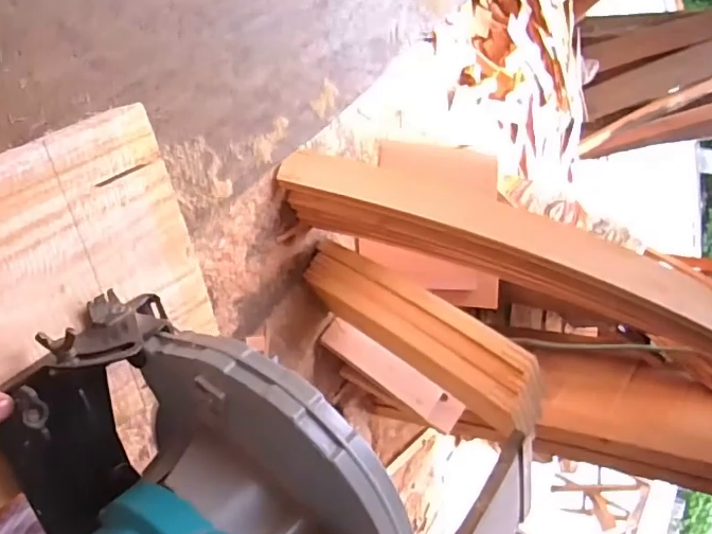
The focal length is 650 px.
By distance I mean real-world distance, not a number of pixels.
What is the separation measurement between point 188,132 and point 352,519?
300 millimetres

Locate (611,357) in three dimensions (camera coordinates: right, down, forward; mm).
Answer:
(973, 260, 2288)

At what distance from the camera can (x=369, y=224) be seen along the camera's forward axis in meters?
1.71

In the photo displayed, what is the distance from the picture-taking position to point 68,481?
0.34 meters

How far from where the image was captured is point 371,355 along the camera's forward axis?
6.185ft

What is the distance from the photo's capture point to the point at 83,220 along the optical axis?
34.3 centimetres

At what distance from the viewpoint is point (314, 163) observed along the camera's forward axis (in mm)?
1868

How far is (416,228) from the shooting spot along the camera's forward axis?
160.5cm

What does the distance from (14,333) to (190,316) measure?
12.3cm

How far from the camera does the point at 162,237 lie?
391mm

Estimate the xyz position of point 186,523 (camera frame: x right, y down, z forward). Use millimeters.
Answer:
(-73, 116, 271)

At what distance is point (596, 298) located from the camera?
1631 mm

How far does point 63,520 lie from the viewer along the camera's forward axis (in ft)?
1.11

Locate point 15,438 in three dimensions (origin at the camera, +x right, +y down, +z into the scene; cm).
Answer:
(-18.4, 9.2, 31.0)
